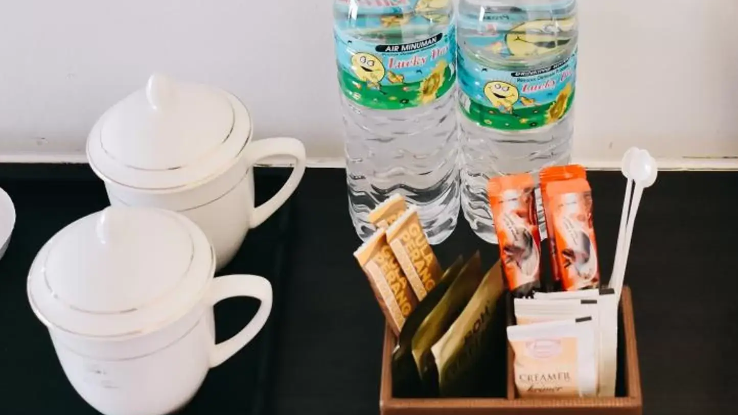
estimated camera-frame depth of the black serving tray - 93 centimetres
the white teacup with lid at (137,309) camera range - 84 centimetres
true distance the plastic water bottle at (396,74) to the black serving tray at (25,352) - 26 centimetres
